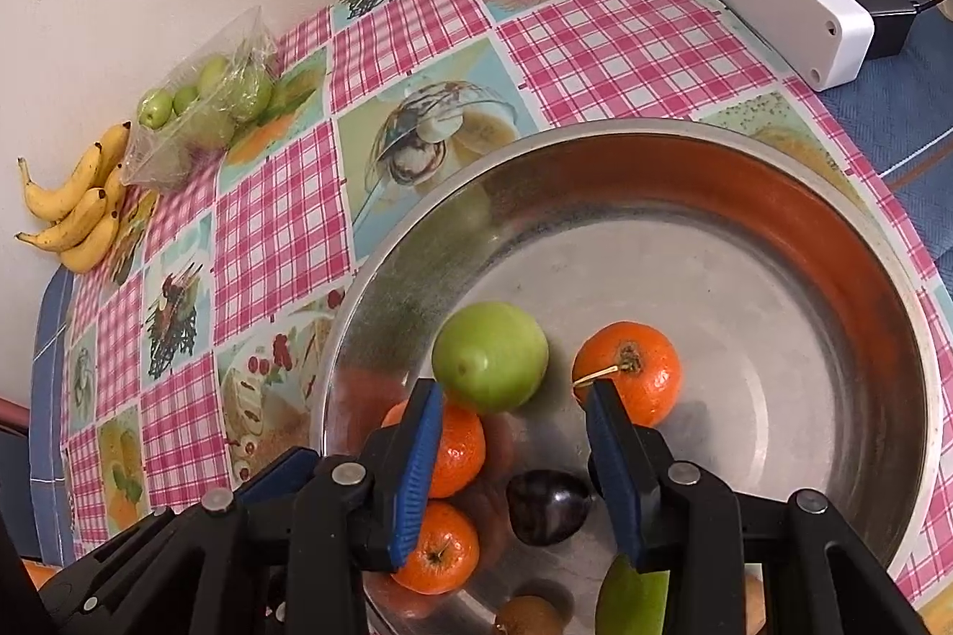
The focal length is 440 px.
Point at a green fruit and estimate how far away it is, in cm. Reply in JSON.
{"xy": [490, 353], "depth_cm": 13.2}
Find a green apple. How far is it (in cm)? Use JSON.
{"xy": [153, 109], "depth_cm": 30.5}
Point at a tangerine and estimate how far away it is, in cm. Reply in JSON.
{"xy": [646, 376], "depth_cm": 12.7}
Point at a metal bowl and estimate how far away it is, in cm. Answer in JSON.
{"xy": [786, 304], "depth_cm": 14.4}
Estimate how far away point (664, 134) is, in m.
0.152
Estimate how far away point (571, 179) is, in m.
0.174
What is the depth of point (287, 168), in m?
0.266
